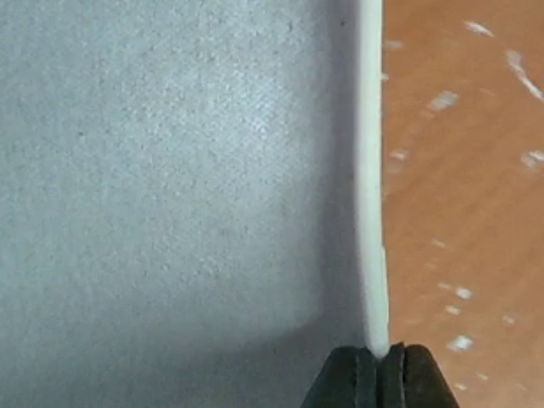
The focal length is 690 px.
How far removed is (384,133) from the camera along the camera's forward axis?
227 mm

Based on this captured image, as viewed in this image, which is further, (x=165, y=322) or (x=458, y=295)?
(x=458, y=295)

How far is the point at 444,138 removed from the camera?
0.751ft

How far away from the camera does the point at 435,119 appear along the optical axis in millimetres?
231

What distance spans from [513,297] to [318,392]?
15.5cm

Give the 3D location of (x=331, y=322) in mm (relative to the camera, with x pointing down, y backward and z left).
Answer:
(21, -128, -11)

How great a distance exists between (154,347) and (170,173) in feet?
0.113

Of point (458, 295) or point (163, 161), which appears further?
point (458, 295)

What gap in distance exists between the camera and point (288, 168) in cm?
13.2

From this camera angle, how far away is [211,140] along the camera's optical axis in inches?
5.41

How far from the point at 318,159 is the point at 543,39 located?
15.7cm

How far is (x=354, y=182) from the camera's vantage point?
128 mm

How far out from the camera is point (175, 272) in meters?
0.141

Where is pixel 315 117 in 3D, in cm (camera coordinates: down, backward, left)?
(-1.7, -13.1, -0.8)

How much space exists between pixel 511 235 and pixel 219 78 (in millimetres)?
129

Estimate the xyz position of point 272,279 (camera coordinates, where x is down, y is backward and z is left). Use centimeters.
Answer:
(1.4, -13.3, -0.1)

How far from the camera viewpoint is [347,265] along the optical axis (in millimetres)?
127

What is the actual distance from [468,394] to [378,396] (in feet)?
0.453

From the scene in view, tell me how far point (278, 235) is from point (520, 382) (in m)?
0.118

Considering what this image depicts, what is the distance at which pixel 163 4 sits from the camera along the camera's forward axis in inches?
5.44
